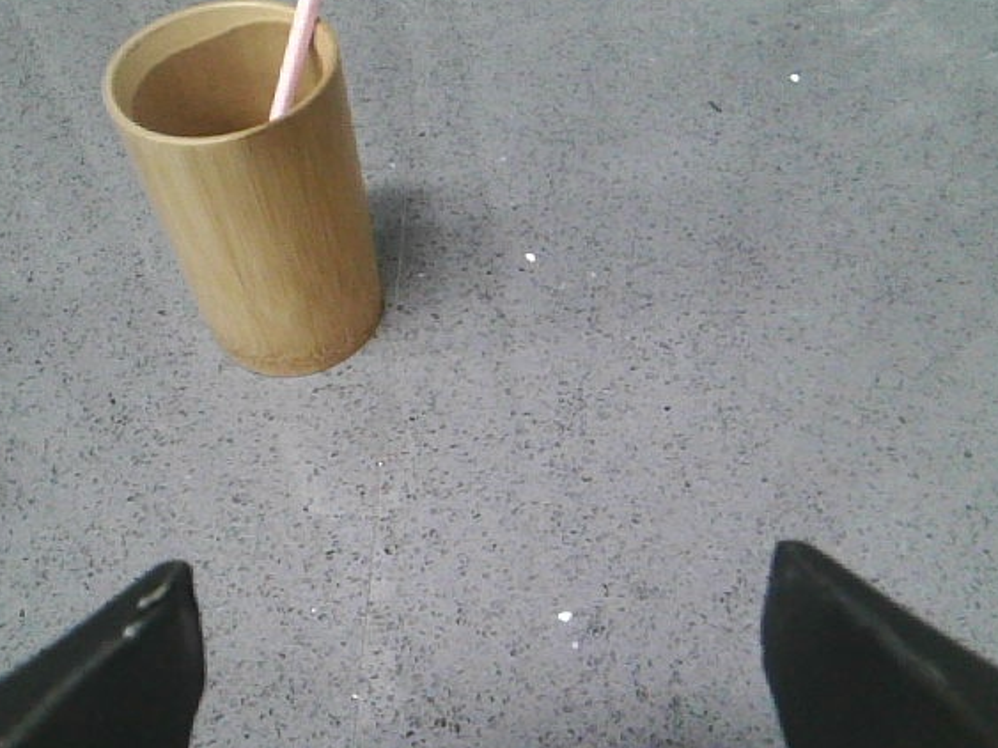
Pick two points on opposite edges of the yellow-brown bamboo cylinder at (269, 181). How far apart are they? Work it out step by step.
True size ≈ 7.5 cm
Edges: (152, 204), (358, 164)
Size in pixels = √((358 - 152)² + (204 - 164)²) = 210 px
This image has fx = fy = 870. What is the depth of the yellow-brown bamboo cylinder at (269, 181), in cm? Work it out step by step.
Depth = focal length × true size / size in pixels = 870 × 7.5 / 210 = 31.1 cm
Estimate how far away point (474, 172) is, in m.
0.463
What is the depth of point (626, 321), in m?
0.399
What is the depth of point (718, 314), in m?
0.400
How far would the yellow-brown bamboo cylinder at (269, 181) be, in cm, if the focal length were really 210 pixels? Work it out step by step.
Depth = focal length × true size / size in pixels = 210 × 7.5 / 210 = 7.5 cm
